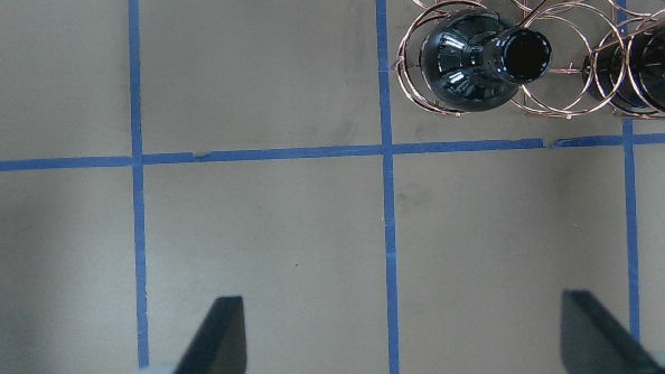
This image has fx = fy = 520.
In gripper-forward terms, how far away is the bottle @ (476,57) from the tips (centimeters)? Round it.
16 cm more.
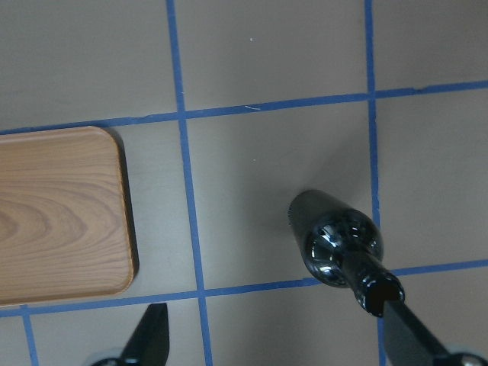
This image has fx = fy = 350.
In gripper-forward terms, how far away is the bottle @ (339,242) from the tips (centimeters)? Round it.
14 cm more.
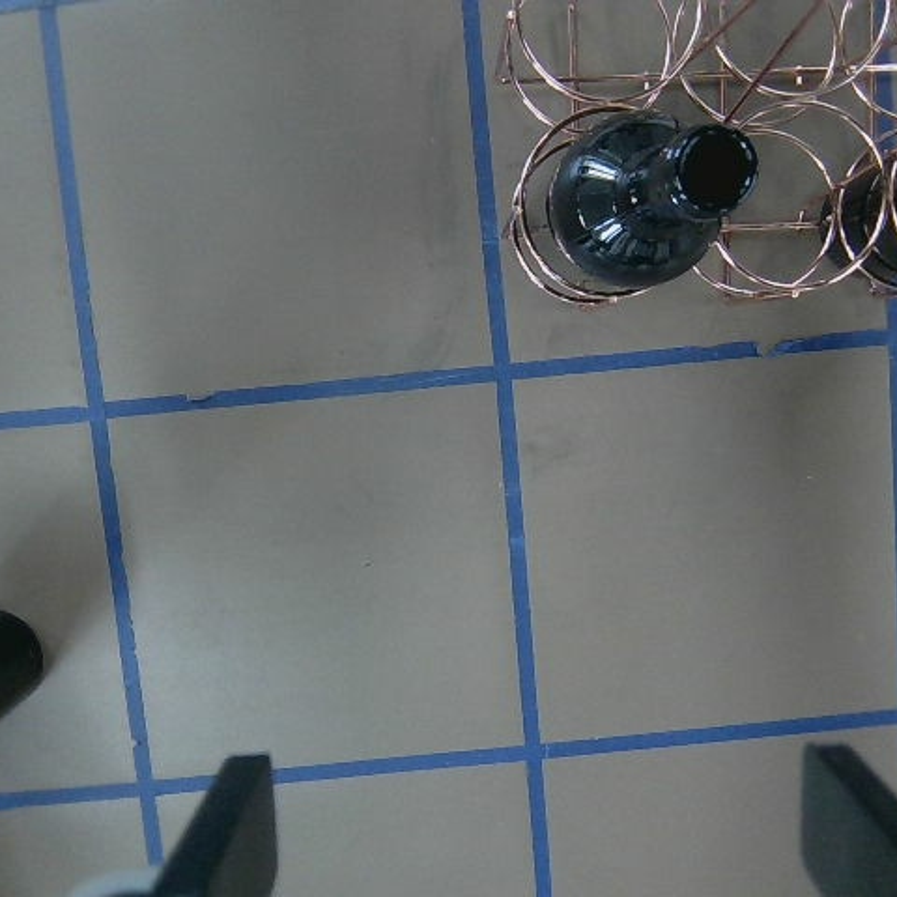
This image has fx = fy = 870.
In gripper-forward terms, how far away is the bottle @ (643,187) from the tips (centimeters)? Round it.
16 cm more.
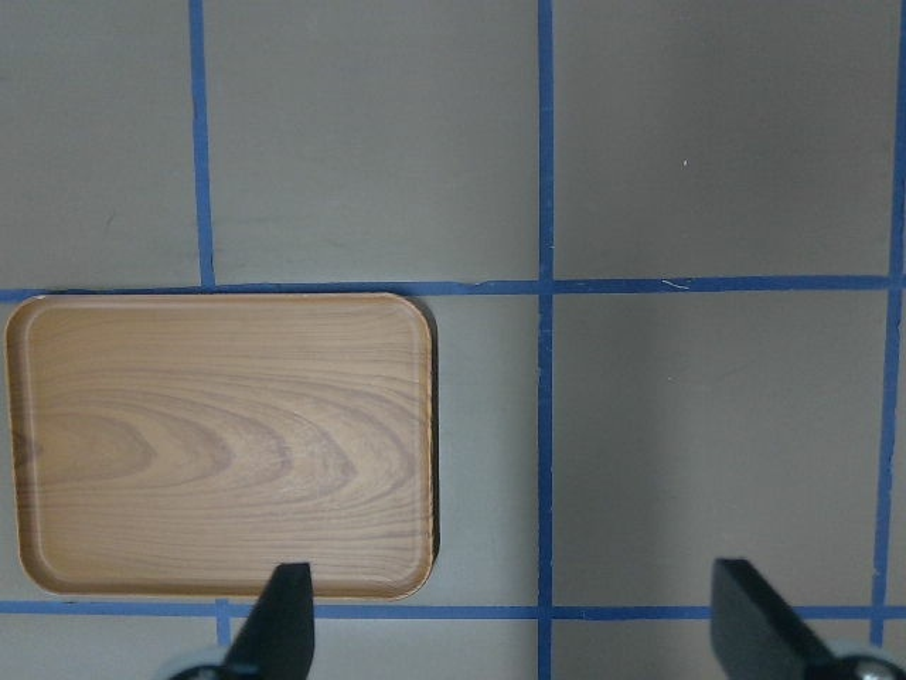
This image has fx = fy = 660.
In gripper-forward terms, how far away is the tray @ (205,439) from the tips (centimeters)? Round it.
32 cm more.
